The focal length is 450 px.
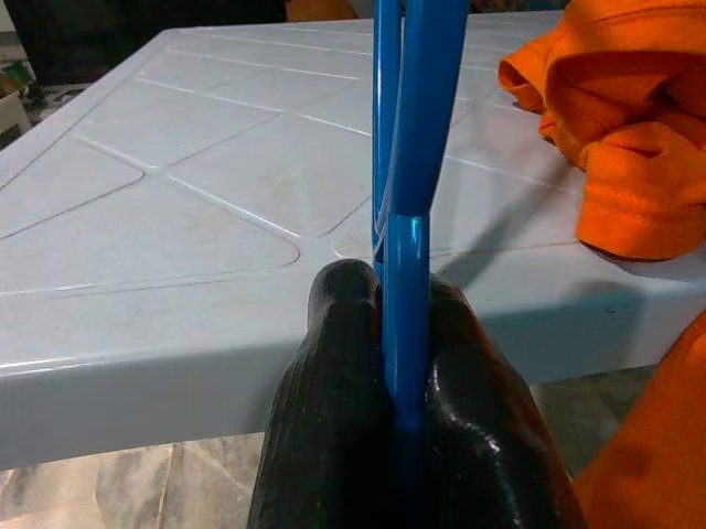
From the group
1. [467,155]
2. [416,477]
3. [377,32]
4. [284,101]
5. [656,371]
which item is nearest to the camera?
[416,477]

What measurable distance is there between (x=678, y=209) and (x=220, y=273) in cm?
16.4

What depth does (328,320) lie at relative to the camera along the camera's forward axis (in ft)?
0.23

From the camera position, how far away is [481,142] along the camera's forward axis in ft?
0.89

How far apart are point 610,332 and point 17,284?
0.708 ft

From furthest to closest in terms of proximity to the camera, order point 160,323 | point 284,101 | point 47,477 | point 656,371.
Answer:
point 47,477
point 284,101
point 656,371
point 160,323

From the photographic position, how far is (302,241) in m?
0.18

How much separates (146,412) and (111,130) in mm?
239

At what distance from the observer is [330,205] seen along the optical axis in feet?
0.69

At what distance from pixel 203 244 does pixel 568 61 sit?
0.17 m

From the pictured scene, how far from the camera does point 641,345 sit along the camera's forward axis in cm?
16.9

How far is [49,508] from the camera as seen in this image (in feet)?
2.68

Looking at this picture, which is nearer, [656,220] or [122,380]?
[122,380]

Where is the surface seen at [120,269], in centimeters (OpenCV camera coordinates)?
(-8.9, 0.2, 16.8)

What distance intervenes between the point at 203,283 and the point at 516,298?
11.0cm

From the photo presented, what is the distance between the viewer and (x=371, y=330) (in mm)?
68

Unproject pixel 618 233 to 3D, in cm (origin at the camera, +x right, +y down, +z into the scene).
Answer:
(9.5, -1.1, 16.2)

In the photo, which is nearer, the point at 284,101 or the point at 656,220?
the point at 656,220

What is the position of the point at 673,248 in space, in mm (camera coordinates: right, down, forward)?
(114, -6, 160)

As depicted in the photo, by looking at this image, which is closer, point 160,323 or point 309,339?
point 309,339

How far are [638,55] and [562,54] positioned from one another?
0.090 ft

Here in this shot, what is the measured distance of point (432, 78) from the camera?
0.185ft

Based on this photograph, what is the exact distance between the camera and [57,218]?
0.671 feet
